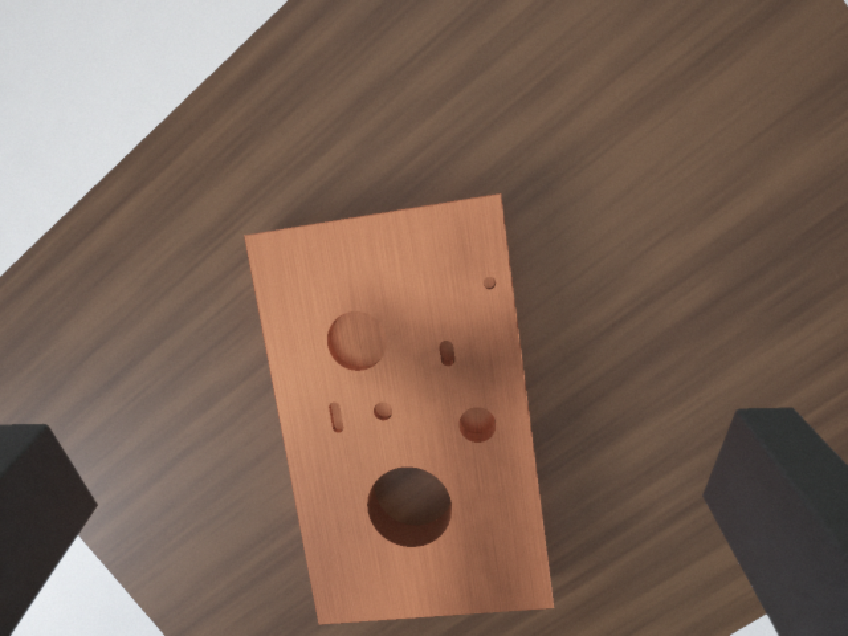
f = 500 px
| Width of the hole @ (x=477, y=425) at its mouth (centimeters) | 1.6 |
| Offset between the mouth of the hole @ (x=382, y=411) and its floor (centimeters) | 0.5 |
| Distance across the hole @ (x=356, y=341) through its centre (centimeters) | 2.6 |
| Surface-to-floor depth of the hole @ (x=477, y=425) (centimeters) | 1.1 |
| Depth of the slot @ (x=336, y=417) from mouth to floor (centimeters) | 0.3 |
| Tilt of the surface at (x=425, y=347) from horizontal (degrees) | 0 |
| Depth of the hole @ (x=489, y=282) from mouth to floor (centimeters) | 0.8 |
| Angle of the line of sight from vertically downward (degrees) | 9 |
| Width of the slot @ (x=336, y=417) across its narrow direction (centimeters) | 0.5 |
